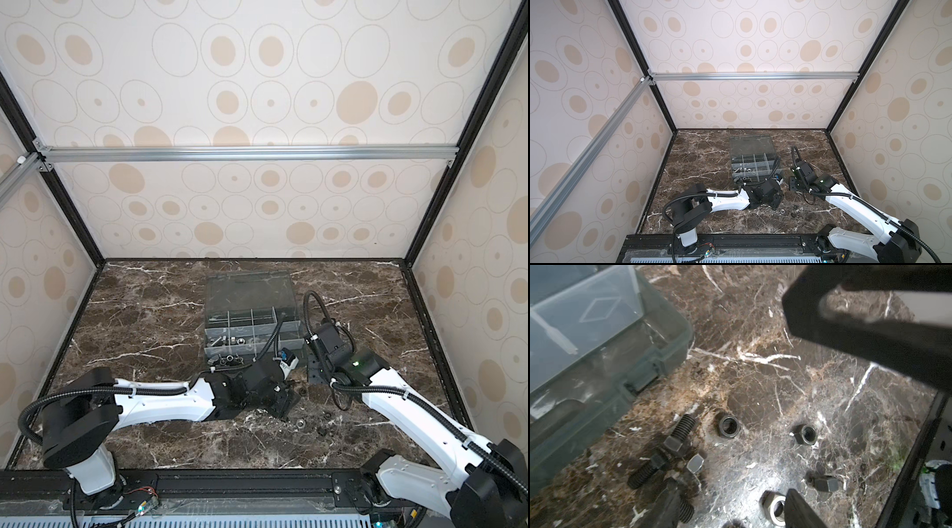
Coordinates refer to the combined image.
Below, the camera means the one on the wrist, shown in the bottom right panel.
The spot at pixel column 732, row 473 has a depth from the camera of sixteen centimetres.
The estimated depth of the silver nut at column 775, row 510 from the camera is sixteen centimetres.
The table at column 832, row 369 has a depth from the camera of twenty-four centimetres.
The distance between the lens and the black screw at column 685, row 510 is thirteen centimetres.
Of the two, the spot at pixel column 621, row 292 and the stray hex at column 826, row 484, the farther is the stray hex at column 826, row 484.
